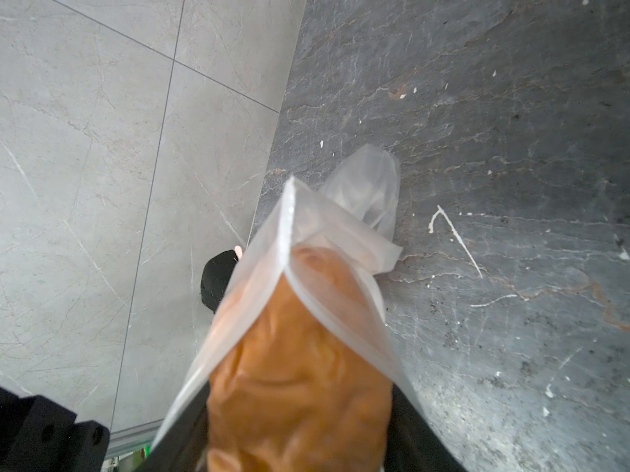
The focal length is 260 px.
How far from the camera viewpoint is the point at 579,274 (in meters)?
0.18

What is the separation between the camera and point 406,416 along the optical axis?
0.239 feet

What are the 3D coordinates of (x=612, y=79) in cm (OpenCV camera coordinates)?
(18.7, -9.2, 17.4)

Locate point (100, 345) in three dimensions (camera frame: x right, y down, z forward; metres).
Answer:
(-0.422, 0.201, 0.503)

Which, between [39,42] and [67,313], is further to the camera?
[67,313]

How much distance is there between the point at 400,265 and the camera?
27.3 centimetres

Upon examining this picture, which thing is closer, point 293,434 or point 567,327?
point 293,434

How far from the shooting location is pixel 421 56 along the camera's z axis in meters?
0.28

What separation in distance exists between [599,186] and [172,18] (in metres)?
0.56

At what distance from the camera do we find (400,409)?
0.07m

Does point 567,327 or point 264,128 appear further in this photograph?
point 264,128

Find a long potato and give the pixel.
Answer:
(297, 388)

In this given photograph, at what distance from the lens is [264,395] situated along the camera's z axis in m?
0.07

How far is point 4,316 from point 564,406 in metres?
0.70

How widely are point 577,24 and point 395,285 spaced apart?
0.22m

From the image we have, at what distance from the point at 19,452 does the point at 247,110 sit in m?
0.53

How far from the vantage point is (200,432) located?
7.0 cm

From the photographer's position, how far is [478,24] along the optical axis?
23.7cm
